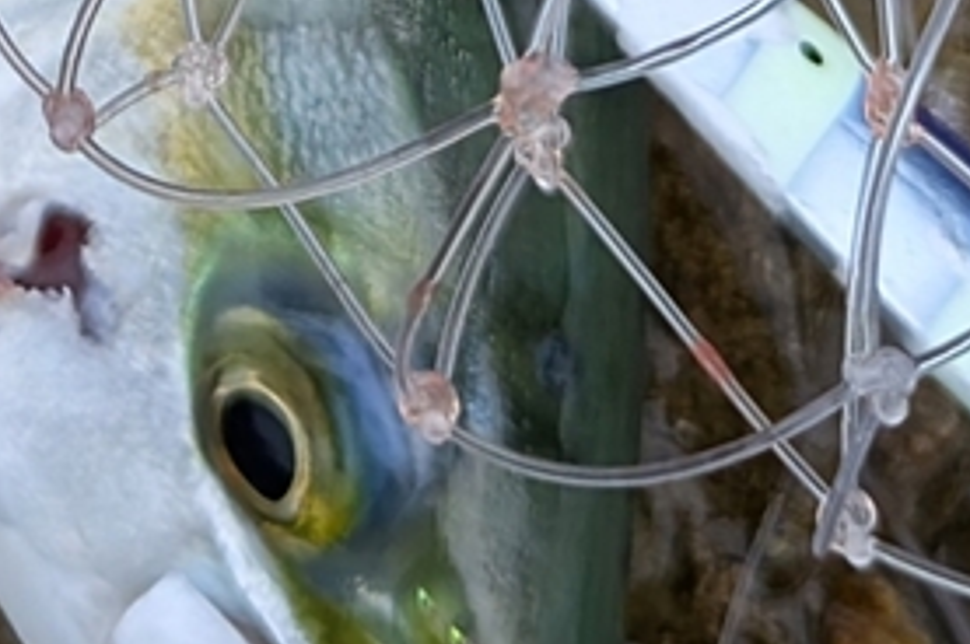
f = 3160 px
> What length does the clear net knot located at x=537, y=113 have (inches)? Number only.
0.5
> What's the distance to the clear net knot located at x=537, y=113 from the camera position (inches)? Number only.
10.4
